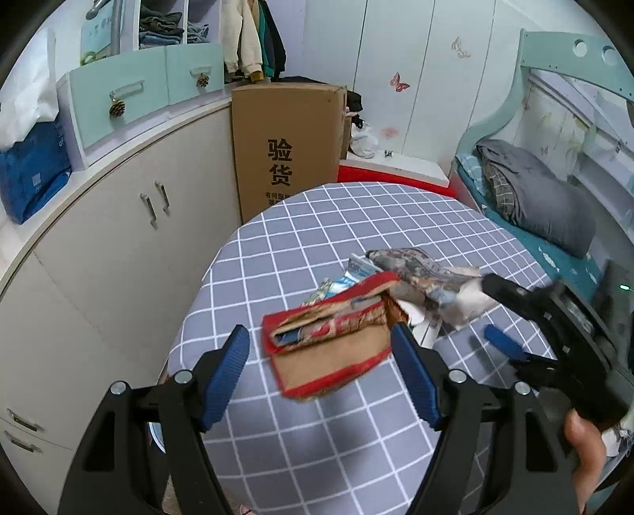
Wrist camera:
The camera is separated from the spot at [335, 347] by 17 cm.
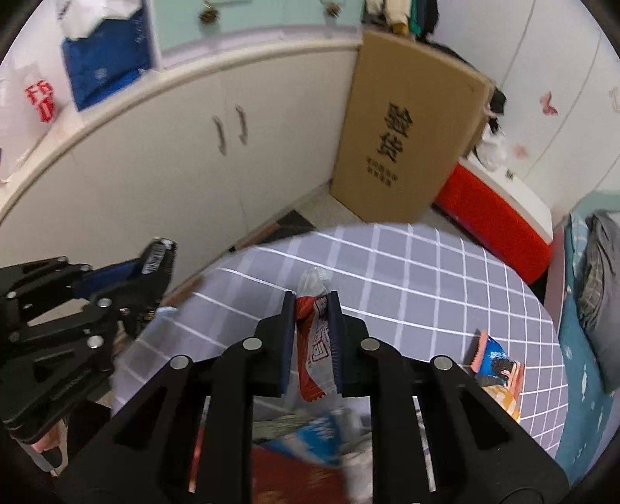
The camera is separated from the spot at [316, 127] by 83 cm.
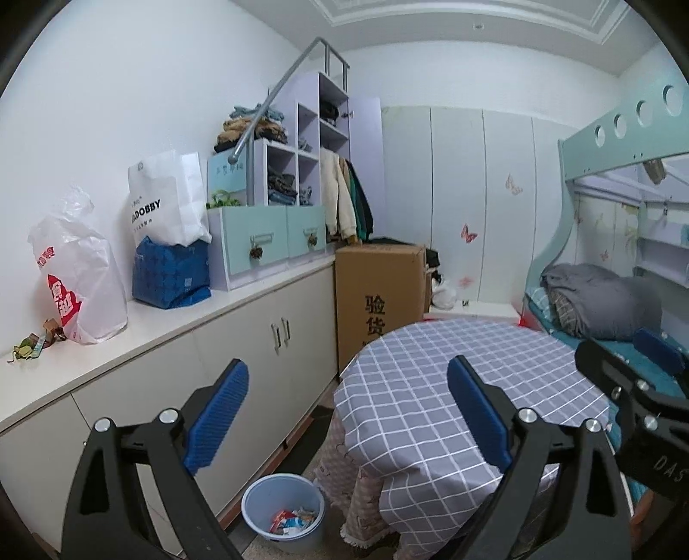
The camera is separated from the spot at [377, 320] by 137 cm.
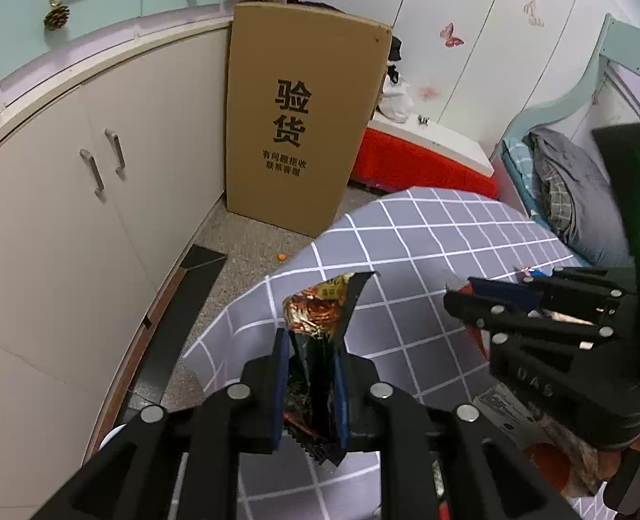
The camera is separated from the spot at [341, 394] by 8 cm.
